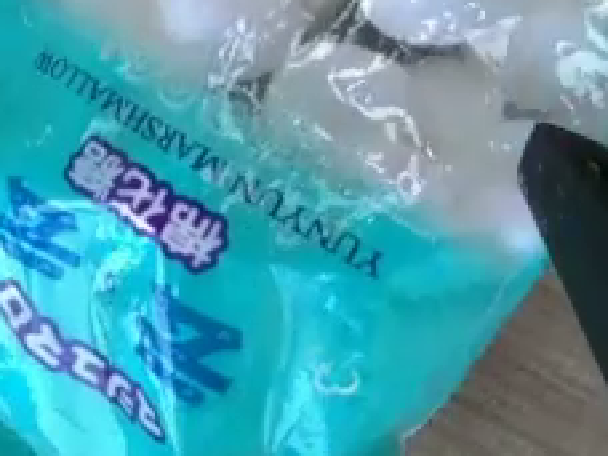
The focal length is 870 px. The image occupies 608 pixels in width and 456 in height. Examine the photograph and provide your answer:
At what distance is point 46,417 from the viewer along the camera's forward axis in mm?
165

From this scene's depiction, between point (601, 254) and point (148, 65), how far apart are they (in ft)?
0.283

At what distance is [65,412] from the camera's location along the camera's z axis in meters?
0.163

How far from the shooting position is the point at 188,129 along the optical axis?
158mm

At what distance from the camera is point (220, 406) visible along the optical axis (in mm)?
157

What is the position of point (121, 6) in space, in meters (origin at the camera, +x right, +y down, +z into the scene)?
(-0.034, -0.042, 0.160)

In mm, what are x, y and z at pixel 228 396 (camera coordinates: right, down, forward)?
(-14, 30, 157)

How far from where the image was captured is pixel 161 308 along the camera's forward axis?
15.6 centimetres

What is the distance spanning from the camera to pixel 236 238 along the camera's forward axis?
0.509 feet

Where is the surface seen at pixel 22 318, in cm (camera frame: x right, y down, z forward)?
(-5.4, 1.8, 16.2)

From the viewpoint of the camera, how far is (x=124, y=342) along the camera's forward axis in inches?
6.23

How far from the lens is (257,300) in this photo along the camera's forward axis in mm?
156

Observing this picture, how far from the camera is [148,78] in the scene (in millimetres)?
158
